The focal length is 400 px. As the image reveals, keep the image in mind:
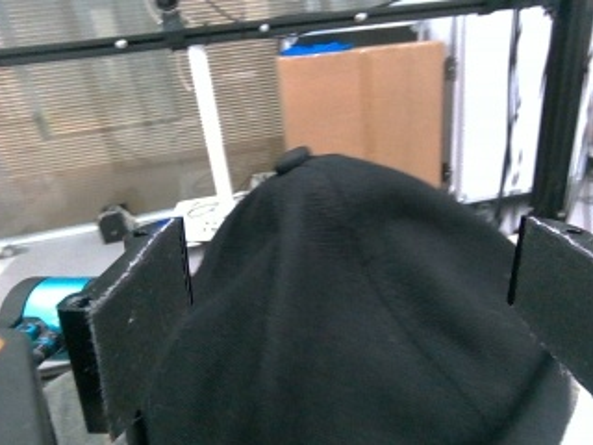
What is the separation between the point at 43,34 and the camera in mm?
1622

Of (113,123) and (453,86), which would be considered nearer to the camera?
(453,86)

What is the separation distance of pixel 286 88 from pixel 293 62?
11.1cm

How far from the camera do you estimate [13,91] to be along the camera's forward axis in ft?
6.44

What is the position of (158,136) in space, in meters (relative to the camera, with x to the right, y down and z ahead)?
(-0.727, -0.455, 2.142)

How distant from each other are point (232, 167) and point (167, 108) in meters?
0.44

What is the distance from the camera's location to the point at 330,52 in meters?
1.70

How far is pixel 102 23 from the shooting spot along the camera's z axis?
1629mm

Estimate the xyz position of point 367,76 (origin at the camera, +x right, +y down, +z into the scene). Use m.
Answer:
(0.308, -0.626, 1.721)

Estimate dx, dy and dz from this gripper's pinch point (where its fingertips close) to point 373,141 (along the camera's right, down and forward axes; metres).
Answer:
(0.339, -0.373, 1.711)

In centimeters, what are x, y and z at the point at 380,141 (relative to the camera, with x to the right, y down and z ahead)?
(38.6, -36.8, 182.6)

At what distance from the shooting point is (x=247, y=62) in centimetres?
198.6

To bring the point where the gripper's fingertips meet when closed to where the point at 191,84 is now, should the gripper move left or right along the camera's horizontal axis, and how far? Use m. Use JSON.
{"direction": "left", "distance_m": 0.541}

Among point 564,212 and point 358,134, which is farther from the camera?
point 358,134

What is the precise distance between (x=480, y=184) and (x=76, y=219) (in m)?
2.17

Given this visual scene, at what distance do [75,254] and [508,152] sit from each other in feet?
6.68

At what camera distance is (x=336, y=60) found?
168.7 cm

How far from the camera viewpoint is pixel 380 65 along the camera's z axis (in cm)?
171.8

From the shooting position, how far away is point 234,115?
6.840 ft

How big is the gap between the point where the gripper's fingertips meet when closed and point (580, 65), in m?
1.37

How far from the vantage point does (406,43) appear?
5.644ft

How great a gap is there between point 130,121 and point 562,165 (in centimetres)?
192.9

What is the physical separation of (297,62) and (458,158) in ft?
2.93

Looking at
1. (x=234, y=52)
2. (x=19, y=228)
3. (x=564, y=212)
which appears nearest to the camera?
(x=564, y=212)

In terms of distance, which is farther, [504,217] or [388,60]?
[388,60]

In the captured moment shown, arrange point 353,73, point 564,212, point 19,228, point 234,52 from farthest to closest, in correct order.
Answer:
point 19,228 → point 234,52 → point 353,73 → point 564,212
